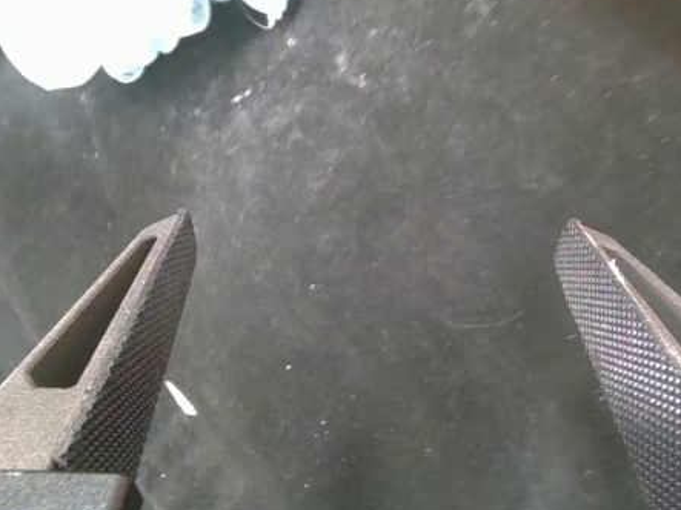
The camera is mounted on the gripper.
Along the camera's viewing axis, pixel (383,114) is 215 millimeters out.
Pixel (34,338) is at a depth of 268 millimeters.
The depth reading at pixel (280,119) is 233 millimeters.
